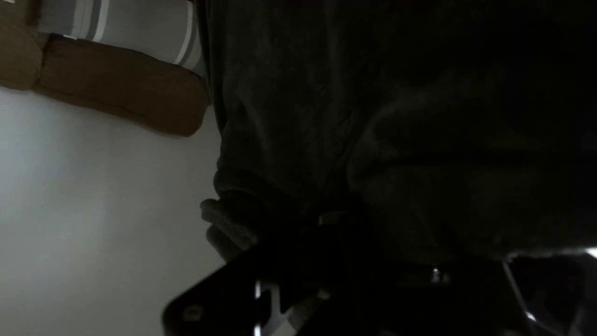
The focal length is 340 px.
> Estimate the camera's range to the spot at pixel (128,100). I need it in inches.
Relative to the camera, the spot at pixel (128,100) sits at a depth of 61.4 inches.
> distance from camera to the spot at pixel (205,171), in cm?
The estimated depth of the spot at pixel (205,171) from the camera is 205.7 centimetres.
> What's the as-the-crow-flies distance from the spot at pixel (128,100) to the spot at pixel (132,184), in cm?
The spot at pixel (128,100) and the spot at pixel (132,184) sit about 42.9 centimetres from each other.
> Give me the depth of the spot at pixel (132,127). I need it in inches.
In camera coordinates, the spot at pixel (132,127) has a depth of 68.1 inches.
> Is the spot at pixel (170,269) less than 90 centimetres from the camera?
no
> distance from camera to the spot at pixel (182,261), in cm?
Measured from the camera, the spot at pixel (182,261) is 192.4 centimetres away.
